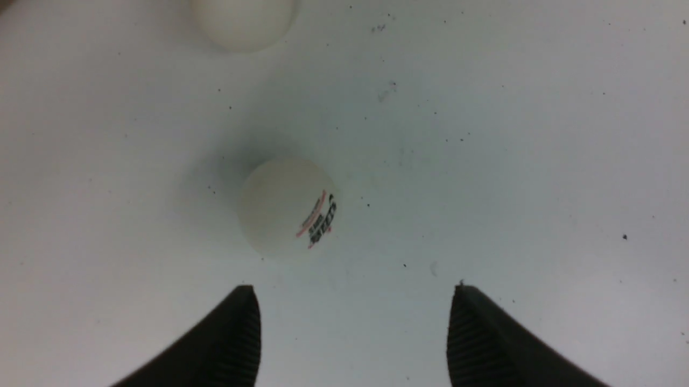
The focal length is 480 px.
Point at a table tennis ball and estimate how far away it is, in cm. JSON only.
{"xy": [288, 198], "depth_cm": 20.6}
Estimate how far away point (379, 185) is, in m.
0.215
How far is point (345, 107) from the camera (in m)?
0.216
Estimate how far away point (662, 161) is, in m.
0.245
